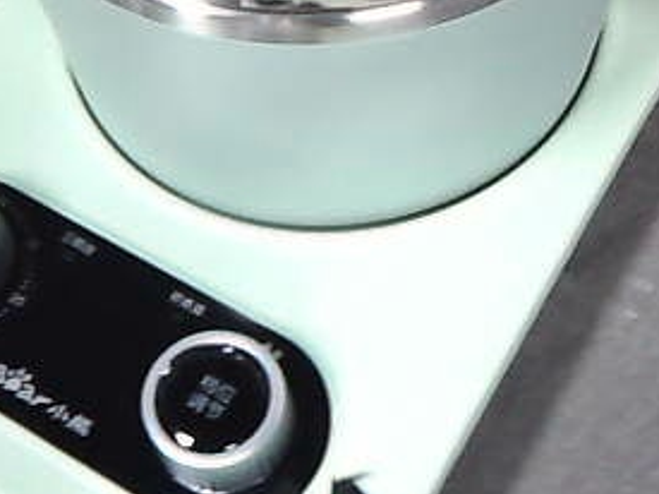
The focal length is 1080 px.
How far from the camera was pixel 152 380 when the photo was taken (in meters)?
0.242

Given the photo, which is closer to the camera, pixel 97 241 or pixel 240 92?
pixel 240 92

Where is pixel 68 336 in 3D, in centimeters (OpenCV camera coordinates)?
(-6.5, 2.2, 26.7)

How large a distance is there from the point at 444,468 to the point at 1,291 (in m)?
0.118

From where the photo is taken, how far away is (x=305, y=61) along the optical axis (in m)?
0.214

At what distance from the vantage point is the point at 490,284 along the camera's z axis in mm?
271

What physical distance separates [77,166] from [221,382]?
0.277 ft

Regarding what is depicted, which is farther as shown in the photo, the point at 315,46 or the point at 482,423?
the point at 482,423

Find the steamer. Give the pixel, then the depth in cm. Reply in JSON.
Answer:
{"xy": [317, 109], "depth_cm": 23.0}

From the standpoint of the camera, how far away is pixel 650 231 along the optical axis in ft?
1.104

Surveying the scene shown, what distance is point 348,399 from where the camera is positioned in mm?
259

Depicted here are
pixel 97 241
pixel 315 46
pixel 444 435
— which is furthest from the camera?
pixel 97 241

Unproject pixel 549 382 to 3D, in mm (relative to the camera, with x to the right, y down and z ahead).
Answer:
(64, 40, 316)

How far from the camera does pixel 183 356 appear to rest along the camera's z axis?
0.244 metres

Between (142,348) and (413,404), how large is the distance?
0.221 ft

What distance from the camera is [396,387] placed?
0.853 ft

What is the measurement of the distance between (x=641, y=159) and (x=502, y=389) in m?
0.091

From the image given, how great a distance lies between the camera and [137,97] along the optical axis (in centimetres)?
25.0
